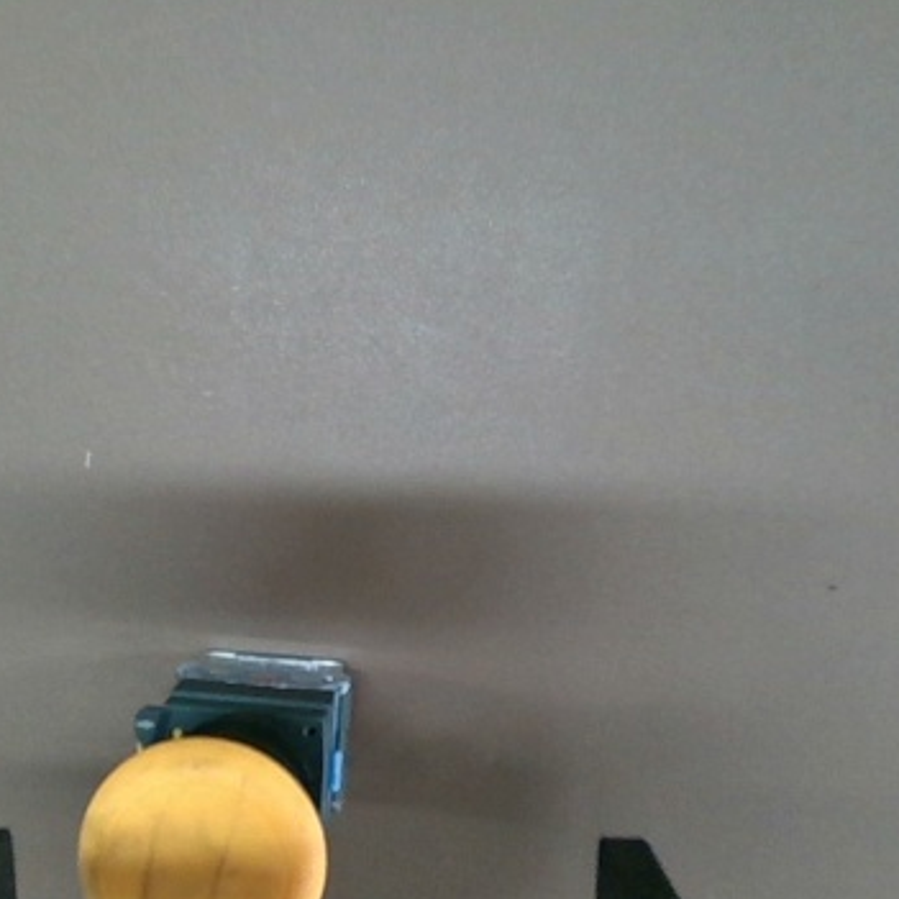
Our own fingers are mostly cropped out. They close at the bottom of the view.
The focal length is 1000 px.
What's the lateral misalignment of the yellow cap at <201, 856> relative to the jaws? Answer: 17 millimeters left
